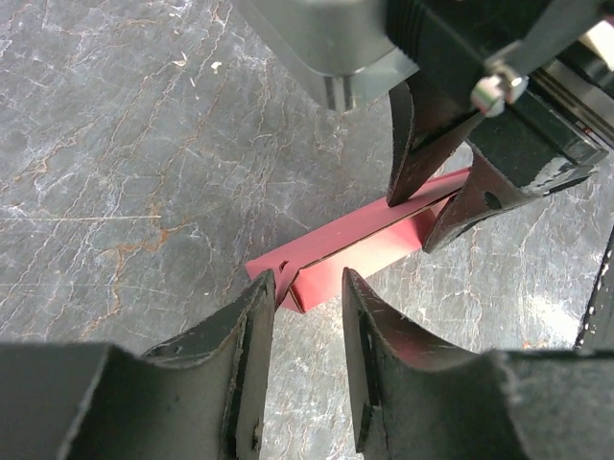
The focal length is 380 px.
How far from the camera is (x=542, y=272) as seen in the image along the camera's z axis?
0.303 m

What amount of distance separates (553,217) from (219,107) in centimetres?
29.0

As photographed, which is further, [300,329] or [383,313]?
[300,329]

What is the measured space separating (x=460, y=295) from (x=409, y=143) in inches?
6.58

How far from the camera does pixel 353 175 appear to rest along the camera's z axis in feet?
0.922

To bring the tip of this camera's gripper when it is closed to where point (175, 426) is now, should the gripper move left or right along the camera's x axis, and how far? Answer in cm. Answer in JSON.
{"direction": "left", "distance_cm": 1.6}

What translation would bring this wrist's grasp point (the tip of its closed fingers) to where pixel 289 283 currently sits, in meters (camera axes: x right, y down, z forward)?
(-0.007, 0.001, 0.000)

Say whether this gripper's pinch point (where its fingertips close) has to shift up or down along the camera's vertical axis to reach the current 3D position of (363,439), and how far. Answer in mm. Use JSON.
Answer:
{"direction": "down", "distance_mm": 28}

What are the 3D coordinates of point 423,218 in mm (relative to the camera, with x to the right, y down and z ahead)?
(54, -6, 185)

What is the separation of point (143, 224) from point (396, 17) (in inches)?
8.70

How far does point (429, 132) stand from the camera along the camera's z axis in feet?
0.494

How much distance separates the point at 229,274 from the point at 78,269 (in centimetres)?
8.7

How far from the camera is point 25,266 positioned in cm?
21.0

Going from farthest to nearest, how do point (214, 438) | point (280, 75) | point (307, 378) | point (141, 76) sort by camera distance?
point (280, 75) → point (141, 76) → point (307, 378) → point (214, 438)

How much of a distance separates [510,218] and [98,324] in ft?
1.013

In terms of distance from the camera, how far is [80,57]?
25.1cm

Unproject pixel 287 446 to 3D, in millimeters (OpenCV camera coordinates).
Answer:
(-15, 127, 221)

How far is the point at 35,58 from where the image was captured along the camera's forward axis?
0.797ft

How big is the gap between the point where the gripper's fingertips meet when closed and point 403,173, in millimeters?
68

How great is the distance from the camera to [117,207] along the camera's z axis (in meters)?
0.232

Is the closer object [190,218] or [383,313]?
[383,313]

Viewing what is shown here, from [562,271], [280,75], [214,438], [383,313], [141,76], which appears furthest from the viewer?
[562,271]

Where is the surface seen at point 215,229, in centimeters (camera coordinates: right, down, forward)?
(-6.3, -0.1, 24.4)

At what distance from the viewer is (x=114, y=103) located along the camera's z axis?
24.9 centimetres

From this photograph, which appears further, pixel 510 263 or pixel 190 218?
pixel 510 263

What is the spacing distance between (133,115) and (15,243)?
105 mm

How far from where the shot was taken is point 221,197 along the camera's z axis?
0.822 feet
